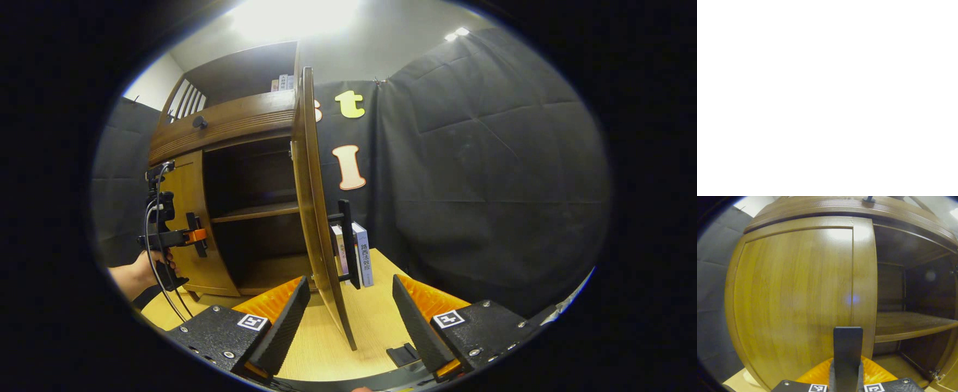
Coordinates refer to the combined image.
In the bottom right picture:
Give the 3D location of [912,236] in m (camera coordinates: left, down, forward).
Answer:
(-0.194, -0.166, 0.175)

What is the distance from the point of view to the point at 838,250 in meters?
0.16

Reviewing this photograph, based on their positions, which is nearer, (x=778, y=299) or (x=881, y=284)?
(x=778, y=299)

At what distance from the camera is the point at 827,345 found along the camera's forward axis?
158 mm

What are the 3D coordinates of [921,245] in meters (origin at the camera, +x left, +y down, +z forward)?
(-0.253, -0.166, 0.200)

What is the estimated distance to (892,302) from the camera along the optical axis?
1.613ft

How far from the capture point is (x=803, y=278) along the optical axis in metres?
0.16

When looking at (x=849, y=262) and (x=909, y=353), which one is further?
(x=909, y=353)

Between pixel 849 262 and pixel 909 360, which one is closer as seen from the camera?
pixel 849 262

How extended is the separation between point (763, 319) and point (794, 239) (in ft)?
0.52

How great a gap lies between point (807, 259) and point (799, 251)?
2.0 cm

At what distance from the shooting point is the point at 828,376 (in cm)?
7.8

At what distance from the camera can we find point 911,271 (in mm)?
421

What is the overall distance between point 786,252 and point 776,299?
85 mm

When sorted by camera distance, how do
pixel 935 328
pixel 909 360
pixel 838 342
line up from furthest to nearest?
pixel 909 360
pixel 935 328
pixel 838 342

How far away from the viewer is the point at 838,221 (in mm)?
163

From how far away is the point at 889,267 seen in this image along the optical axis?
1.614 feet

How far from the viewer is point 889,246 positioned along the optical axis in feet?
0.91

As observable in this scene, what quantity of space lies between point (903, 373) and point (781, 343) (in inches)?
19.42

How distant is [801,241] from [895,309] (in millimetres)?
538

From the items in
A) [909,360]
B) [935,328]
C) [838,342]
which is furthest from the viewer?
[909,360]

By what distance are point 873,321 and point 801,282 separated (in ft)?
0.41

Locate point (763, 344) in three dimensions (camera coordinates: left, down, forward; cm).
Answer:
(12.1, 10.1, 16.0)
